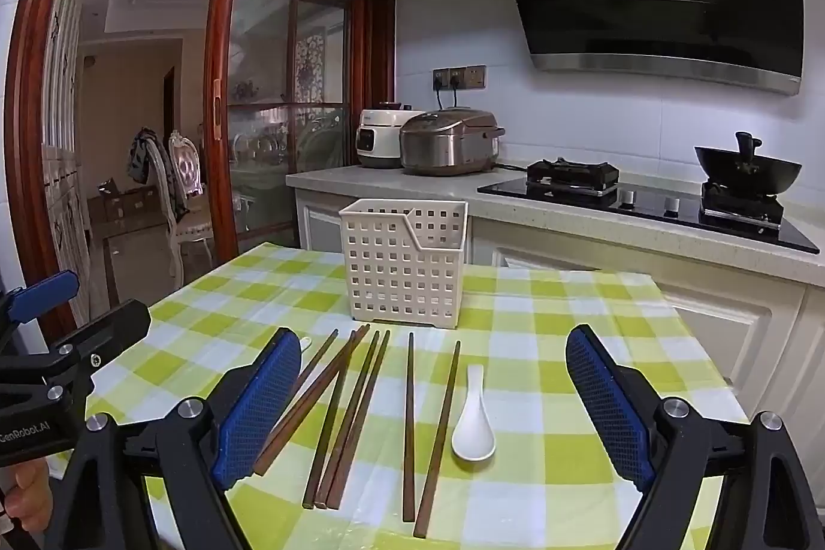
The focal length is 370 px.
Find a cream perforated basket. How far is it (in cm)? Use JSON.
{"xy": [402, 247], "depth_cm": 42.9}
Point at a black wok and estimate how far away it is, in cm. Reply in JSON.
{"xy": [742, 172], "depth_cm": 57.1}
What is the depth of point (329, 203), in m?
1.162
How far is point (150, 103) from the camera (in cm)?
397.0
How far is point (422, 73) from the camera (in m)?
1.513
